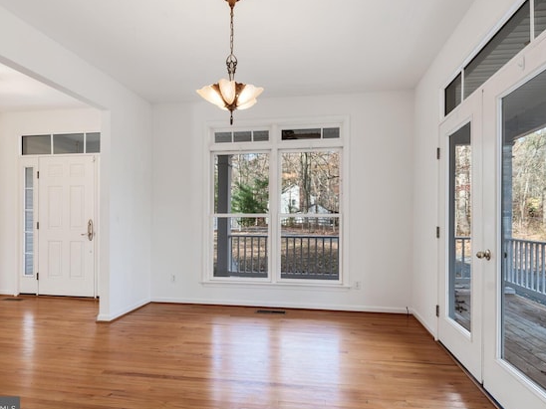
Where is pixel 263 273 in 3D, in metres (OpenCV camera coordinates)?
(-0.14, 1.00, 4.90)

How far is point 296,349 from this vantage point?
3.18 meters

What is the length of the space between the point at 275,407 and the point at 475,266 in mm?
1794

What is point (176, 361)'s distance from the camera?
291cm

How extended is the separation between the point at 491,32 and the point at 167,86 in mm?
3491

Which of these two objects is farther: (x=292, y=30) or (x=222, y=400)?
(x=292, y=30)

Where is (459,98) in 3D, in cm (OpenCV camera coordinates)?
(164, -94, 299)

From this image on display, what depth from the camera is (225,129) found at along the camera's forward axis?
16.2ft

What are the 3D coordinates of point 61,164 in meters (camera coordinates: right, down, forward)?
(-3.32, -0.62, 5.27)

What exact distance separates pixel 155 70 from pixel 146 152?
1381mm

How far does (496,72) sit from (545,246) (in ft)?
4.06

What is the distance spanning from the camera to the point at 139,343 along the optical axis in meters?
3.33

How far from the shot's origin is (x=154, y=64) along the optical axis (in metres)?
3.71

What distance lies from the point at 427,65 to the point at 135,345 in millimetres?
4238

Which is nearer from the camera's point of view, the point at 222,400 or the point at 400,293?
the point at 222,400

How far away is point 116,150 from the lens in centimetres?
418

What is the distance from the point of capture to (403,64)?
3.72 metres

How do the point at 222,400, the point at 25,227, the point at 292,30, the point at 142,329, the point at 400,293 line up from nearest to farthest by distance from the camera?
the point at 222,400 < the point at 292,30 < the point at 142,329 < the point at 400,293 < the point at 25,227

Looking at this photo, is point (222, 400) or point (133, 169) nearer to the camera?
point (222, 400)

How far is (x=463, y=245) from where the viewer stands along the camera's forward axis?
9.45ft

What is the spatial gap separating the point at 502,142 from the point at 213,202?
3.65m

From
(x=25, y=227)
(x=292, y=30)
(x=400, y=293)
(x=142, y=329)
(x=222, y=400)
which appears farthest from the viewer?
(x=25, y=227)

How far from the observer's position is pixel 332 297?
459cm
